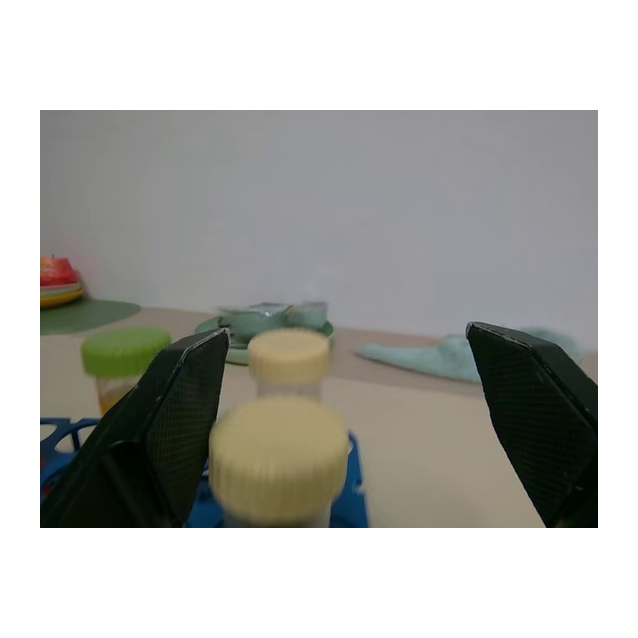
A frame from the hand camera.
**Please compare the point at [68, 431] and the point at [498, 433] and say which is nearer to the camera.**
the point at [498, 433]

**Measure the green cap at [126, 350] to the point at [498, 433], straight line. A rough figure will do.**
15cm

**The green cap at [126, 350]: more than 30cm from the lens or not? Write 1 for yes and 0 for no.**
0

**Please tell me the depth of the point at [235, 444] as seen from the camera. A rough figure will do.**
8cm

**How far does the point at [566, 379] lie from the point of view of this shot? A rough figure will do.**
6cm

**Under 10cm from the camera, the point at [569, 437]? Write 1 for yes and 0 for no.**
1

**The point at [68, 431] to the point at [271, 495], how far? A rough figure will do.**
18cm

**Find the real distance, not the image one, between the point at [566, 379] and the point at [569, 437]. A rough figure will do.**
1cm

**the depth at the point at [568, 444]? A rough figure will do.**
6cm

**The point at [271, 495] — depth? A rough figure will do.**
7cm

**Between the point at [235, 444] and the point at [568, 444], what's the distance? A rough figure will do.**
7cm

